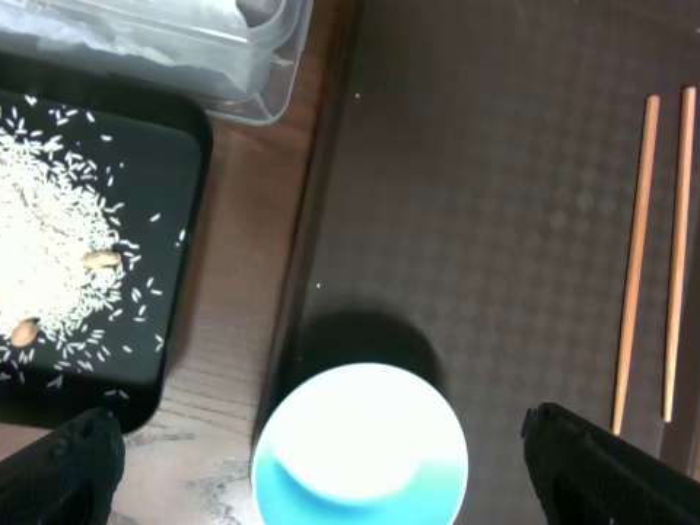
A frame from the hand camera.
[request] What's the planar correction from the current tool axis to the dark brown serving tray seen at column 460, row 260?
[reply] Right by 9.3 cm and down by 6.5 cm
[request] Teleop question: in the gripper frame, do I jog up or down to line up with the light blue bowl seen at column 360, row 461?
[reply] Down
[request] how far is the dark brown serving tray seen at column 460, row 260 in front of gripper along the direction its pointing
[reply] About 21.5 cm
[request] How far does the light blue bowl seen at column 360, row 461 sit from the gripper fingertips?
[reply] About 22.2 cm
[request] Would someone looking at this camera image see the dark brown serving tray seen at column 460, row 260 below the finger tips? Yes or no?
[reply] No
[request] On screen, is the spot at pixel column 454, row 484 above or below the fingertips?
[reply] Below
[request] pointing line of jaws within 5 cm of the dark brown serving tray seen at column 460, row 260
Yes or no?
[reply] No
